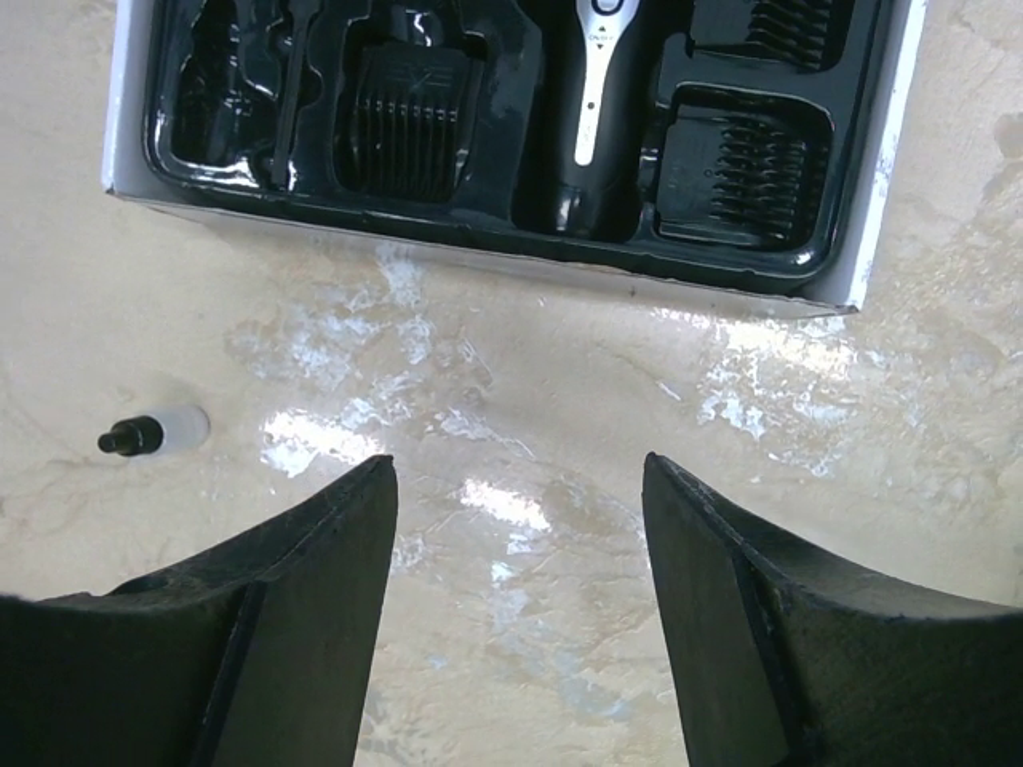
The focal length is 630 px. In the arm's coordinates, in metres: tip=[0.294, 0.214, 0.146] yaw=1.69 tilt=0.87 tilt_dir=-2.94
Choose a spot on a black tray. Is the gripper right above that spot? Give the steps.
Black tray: at (747, 112)
Spot straight below the gripper: (550, 429)
Error right in the picture ≈ 0.073 m
Error up in the picture ≈ 0.116 m
Picture right, in the arm's axes = (cos(yaw), sin(yaw)) = (cos(1.69), sin(1.69)) = (-0.119, 0.993)
Picture up, in the arm's axes = (-sin(yaw), cos(yaw)) = (-0.993, -0.119)
Move = error right × picture right + error up × picture up = 0.073 × (-0.119, 0.993) + 0.116 × (-0.993, -0.119) = (-0.124, 0.059) m
Goal = tip + move = (0.294, 0.214) + (-0.124, 0.059) = (0.170, 0.273) m
Distance to move = √((-0.124)² + 0.059²) = 0.137 m
Lined up (within 0.02 m)? 0.137 ≥ 0.02, so no
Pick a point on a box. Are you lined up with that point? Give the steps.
Box: at (836, 291)
Spot straight below the gripper: (550, 429)
Error right in the picture ≈ 0.101 m
Error up in the picture ≈ 0.050 m
Picture right, in the arm's axes = (cos(yaw), sin(yaw)) = (cos(1.69), sin(1.69)) = (-0.119, 0.993)
Picture up, in the arm's axes = (-sin(yaw), cos(yaw)) = (-0.993, -0.119)
Move = error right × picture right + error up × picture up = 0.101 × (-0.119, 0.993) + 0.050 × (-0.993, -0.119) = (-0.062, 0.094) m
Goal = tip + move = (0.294, 0.214) + (-0.062, 0.094) = (0.232, 0.308) m
Distance to move = √((-0.062)² + 0.094²) = 0.113 m
Lined up (within 0.02 m)? 0.113 ≥ 0.02, so no
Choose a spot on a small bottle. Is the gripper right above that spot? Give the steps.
Small bottle: at (179, 427)
Spot straight below the gripper: (550, 429)
Error right in the picture ≈ -0.162 m
Error up in the picture ≈ 0.001 m
Picture right, in the arm's axes = (cos(yaw), sin(yaw)) = (cos(1.69), sin(1.69)) = (-0.119, 0.993)
Picture up, in the arm's axes = (-sin(yaw), cos(yaw)) = (-0.993, -0.119)
Move = error right × picture right + error up × picture up = -0.162 × (-0.119, 0.993) + 0.001 × (-0.993, -0.119) = (0.018, -0.161) m
Goal = tip + move = (0.294, 0.214) + (0.018, -0.161) = (0.312, 0.053) m
Distance to move = √(0.018² + (-0.161)²) = 0.162 m
Lined up (within 0.02 m)? 0.162 ≥ 0.02, so no
